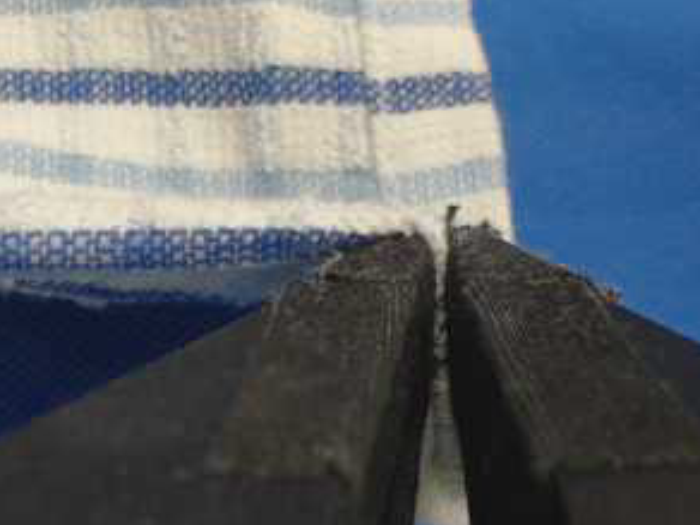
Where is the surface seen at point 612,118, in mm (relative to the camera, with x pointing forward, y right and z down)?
(230, 40, -22)

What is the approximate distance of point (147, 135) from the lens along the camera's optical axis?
19.5 cm

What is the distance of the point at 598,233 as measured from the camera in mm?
224

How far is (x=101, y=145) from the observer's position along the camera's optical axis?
0.637 feet

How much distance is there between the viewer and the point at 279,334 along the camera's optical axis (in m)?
0.110

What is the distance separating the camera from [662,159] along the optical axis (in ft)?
0.752

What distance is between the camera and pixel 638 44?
0.770 feet

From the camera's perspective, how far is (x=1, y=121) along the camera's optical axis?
0.640 feet

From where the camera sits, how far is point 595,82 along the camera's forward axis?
23.1 centimetres

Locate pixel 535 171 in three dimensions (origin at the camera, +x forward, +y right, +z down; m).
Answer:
(0.225, 0.028, -0.014)

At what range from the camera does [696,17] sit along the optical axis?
0.238 meters

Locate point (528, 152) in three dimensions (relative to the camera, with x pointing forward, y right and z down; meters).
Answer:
(0.226, 0.027, -0.016)
